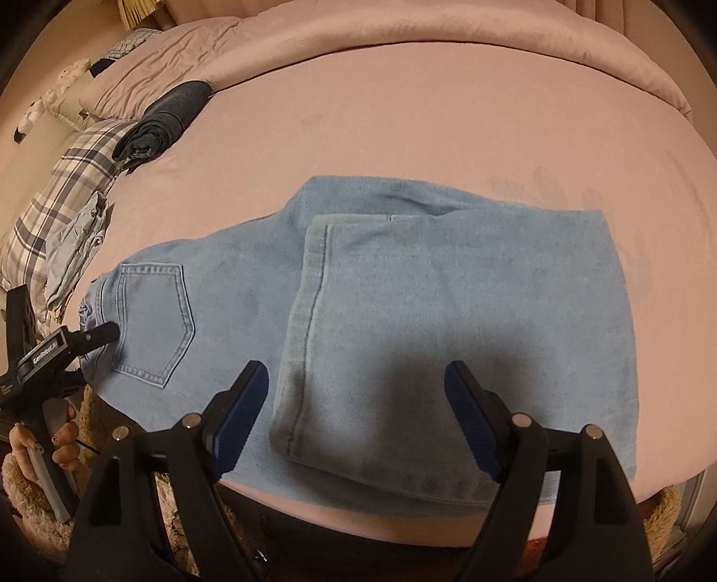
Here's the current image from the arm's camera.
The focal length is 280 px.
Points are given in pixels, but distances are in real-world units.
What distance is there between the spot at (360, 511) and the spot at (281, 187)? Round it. 27 centimeters
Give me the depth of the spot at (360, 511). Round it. 12 centimeters
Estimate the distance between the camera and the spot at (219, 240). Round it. 21 centimeters
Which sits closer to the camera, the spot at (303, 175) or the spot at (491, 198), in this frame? the spot at (491, 198)
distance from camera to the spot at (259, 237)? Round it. 20 centimeters
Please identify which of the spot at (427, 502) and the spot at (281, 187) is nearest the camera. the spot at (427, 502)
